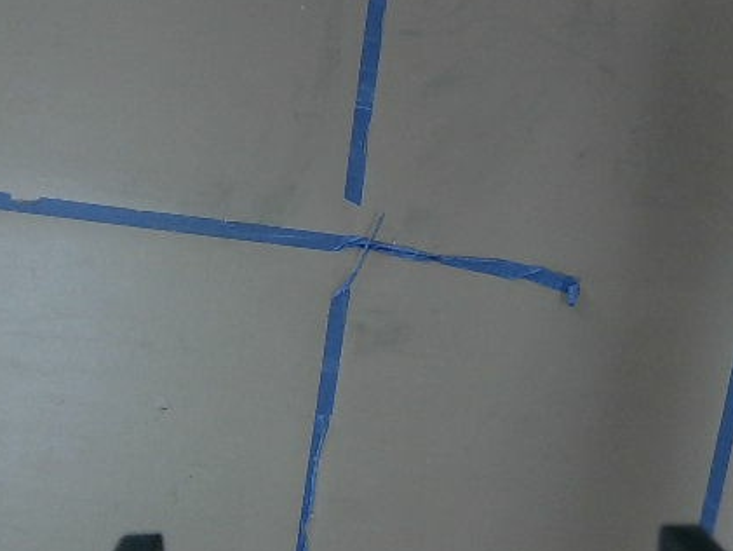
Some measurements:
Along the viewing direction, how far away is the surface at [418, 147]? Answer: About 450 mm
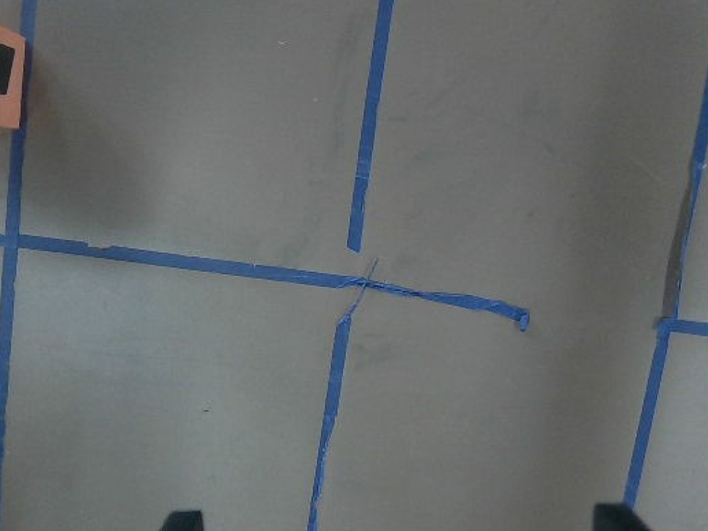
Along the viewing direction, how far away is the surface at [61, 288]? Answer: About 460 mm
